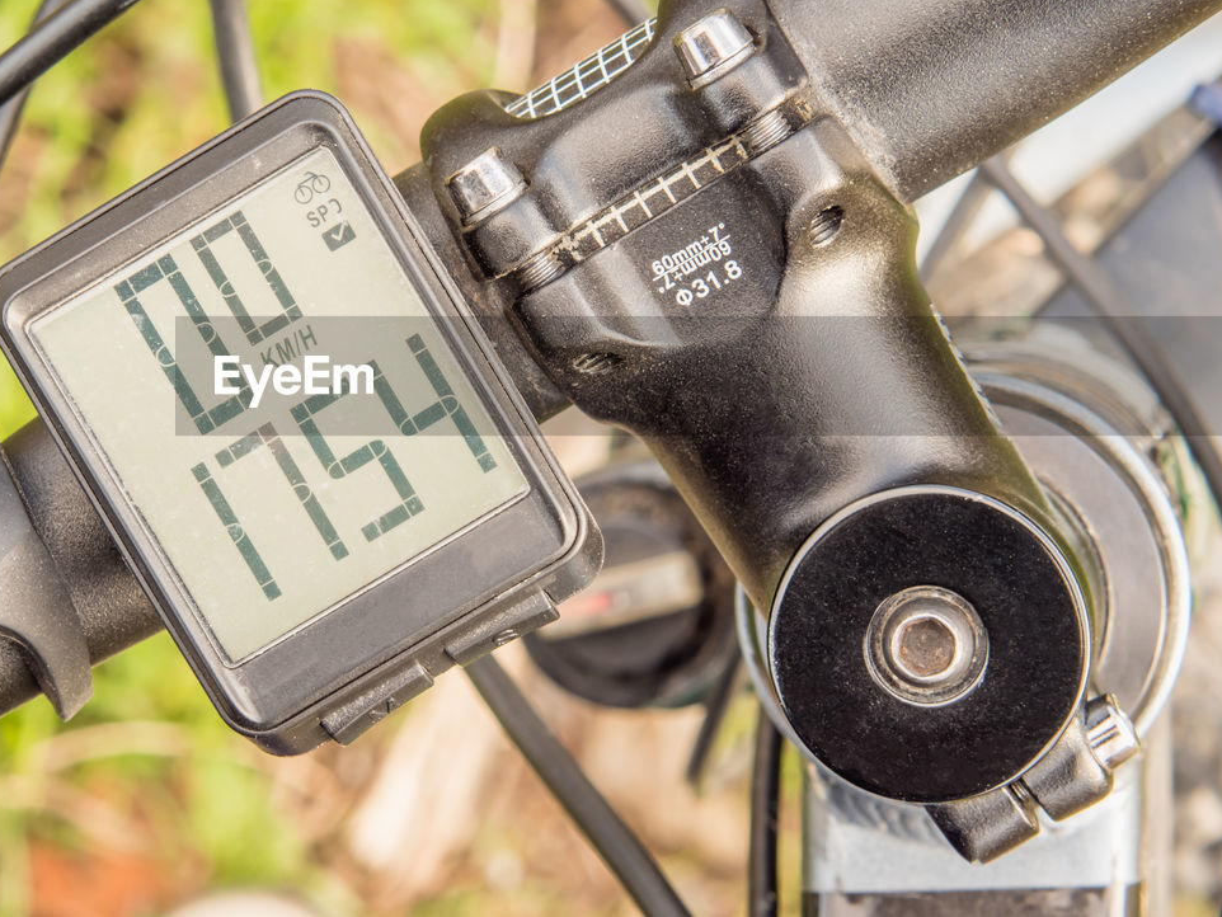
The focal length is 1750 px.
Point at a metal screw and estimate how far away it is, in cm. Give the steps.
Position in the image: (927, 645)
Edges: (866, 628), (986, 663)
Size in pixels = sqrt((986 - 866)**2 + (663 - 628)**2) = 125 px
Physical size ~ 1.3 cm
Distance from the camera = focal length * physical size / size in pixels = 1750 * 1.3 / 125 = 18.2 cm
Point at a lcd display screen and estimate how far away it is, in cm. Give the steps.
Position in the image: (278, 407)
Edges: (175, 235), (385, 573)
Size in pixels = sqrt((385 - 175)**2 + (573 - 235)**2) = 398 px
Physical size ~ 4.3 cm
Distance from the camera = focal length * physical size / size in pixels = 1750 * 4.3 / 398 = 18.9 cm
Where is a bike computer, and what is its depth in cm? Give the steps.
Position in the image: (292, 429)
Edges: (146, 180), (440, 668)
Size in pixels = sqrt((440 - 146)**2 + (668 - 180)**2) = 570 px
Physical size ~ 6.2 cm
Distance from the camera = focal length * physical size / size in pixels = 1750 * 6.2 / 570 = 19.0 cm
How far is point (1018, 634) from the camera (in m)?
0.18
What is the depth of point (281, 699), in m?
0.19
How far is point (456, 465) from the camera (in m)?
0.19
